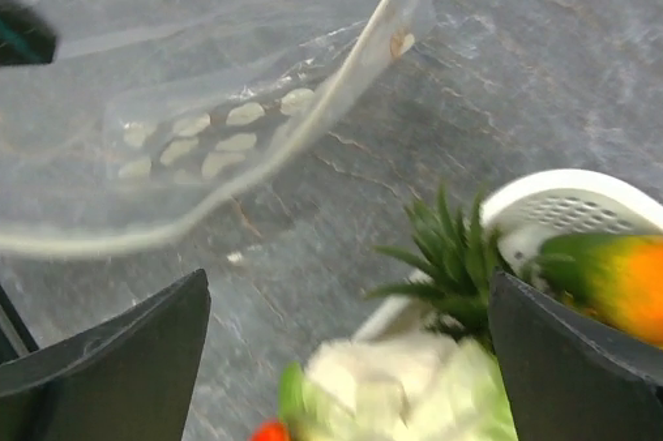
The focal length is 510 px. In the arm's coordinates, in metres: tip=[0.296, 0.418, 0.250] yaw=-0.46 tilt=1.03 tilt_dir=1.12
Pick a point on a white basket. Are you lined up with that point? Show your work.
White basket: pixel (567, 200)
Spot straight below the gripper: (354, 296)
Gap right in the image ~ 0.132 m
Gap up in the image ~ 0.056 m
Image right, in the arm's axes = (cos(yaw), sin(yaw)) = (cos(-0.46), sin(-0.46)) = (0.896, -0.444)
Image up, in the arm's axes = (-sin(yaw), cos(yaw)) = (0.444, 0.896)
Move = gap right * image right + gap up * image up = 0.132 * (0.896, -0.444) + 0.056 * (0.444, 0.896) = (0.143, -0.008) m
New position = tip + move = (0.296, 0.418) + (0.143, -0.008) = (0.439, 0.410) m
Length of the move = sqrt(0.143**2 + (-0.008)**2) = 0.143 m
Lined up (within 0.02 m)? 0.143 >= 0.02, so no
